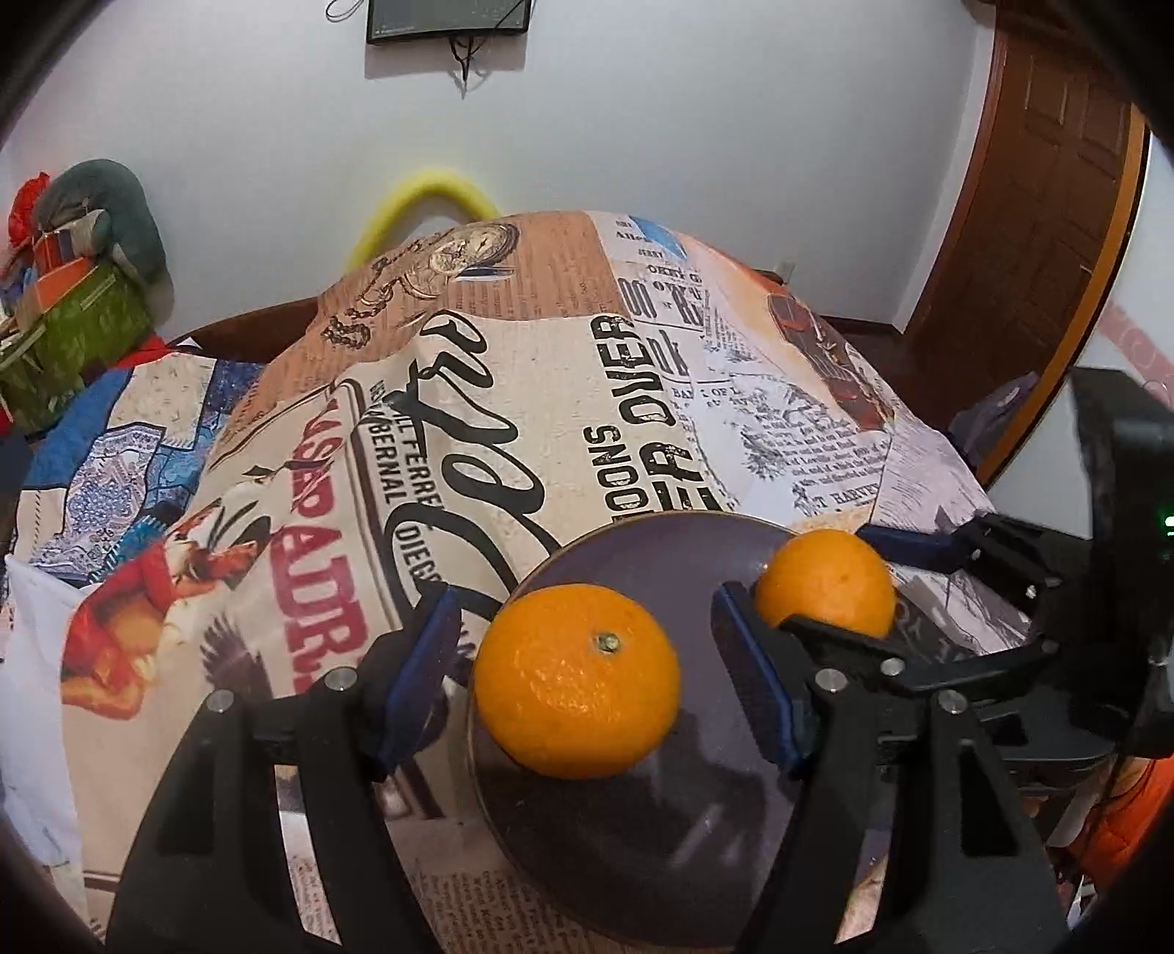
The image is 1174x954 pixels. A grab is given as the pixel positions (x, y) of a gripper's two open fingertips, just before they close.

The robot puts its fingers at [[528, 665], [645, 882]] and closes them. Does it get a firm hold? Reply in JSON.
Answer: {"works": false, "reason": "finger_hits_object"}

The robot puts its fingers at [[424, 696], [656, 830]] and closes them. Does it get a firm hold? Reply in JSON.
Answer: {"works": false, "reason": "slips"}

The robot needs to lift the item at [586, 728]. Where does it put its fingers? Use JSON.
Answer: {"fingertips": [[461, 633], [688, 745]]}

